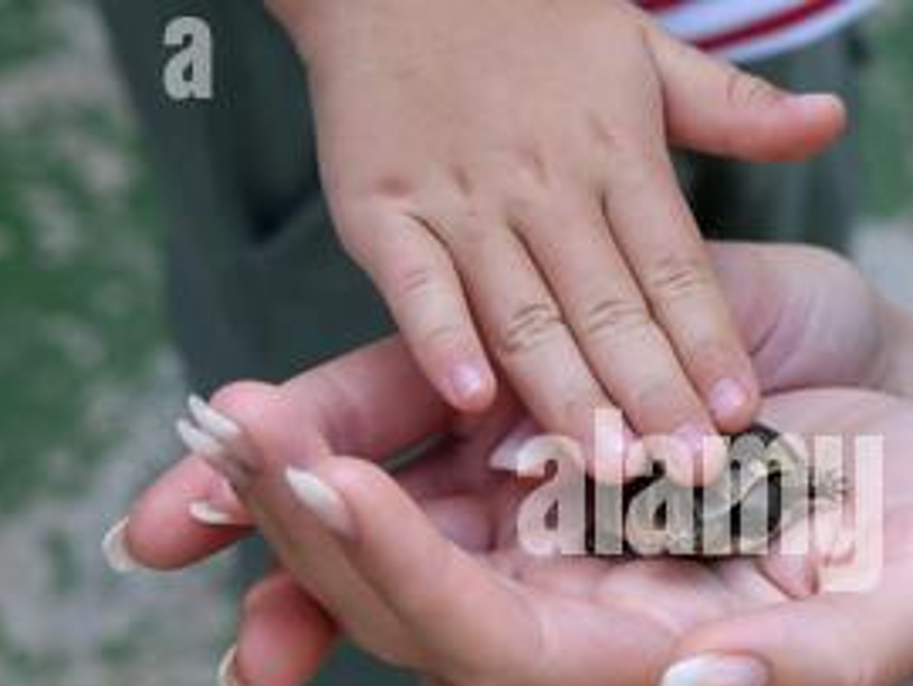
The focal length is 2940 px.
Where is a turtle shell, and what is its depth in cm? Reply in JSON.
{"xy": [708, 508], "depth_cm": 61.7}
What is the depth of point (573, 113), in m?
0.674
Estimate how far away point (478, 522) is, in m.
0.643
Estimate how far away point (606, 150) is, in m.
0.669
